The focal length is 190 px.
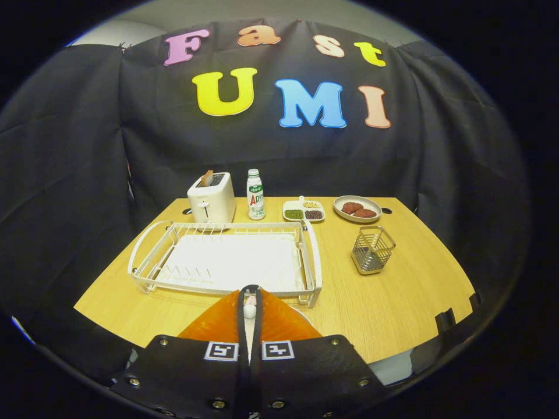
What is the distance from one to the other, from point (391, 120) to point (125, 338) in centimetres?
148.1

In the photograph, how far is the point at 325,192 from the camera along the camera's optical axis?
1.010 m

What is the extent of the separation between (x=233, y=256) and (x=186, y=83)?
988 mm

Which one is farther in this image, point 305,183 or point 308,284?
point 305,183

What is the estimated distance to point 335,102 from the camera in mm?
820

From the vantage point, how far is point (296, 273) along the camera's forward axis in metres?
0.417

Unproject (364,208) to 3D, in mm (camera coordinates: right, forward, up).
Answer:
(345, 721, 10)

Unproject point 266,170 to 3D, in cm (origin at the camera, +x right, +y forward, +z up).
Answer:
(-6.2, 93.7, 22.6)

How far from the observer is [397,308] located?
28.0 cm

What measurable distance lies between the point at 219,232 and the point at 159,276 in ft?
0.847

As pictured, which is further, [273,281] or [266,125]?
[266,125]

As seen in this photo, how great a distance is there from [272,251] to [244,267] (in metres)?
0.097

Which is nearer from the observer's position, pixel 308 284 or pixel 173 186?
pixel 308 284

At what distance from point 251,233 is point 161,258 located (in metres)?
0.284

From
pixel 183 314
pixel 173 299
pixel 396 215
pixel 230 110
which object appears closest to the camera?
pixel 183 314

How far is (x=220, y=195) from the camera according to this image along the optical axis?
0.553 metres

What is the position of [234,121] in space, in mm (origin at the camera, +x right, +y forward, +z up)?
(-204, 820, 497)

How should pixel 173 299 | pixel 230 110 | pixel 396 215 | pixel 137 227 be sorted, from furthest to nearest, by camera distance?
pixel 137 227
pixel 230 110
pixel 396 215
pixel 173 299

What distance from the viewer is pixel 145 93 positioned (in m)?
0.657

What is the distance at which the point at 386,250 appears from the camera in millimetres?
365

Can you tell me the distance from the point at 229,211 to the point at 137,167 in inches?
28.18

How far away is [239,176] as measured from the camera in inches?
36.87

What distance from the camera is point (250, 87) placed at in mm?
751
